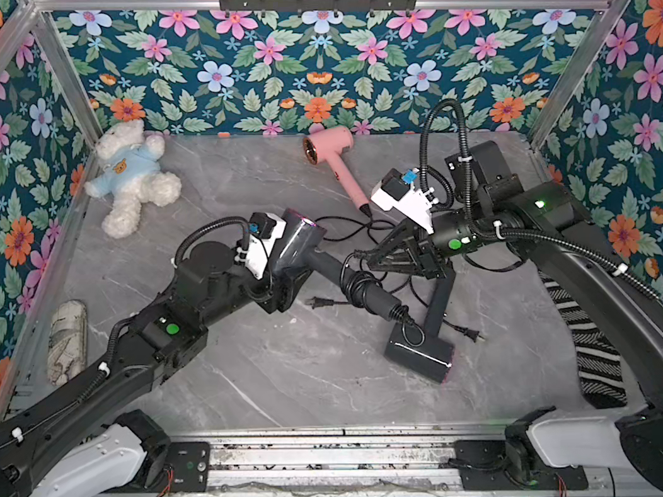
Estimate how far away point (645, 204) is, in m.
0.904
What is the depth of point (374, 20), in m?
1.017
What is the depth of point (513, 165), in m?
1.236
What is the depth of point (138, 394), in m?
0.538
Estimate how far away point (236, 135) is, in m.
1.250
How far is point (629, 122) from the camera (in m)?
0.938
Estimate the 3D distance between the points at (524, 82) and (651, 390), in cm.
85.9
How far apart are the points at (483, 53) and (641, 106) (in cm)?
33.0
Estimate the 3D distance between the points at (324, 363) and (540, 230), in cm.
51.7
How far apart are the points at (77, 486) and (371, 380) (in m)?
0.504
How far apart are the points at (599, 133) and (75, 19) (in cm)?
117.1
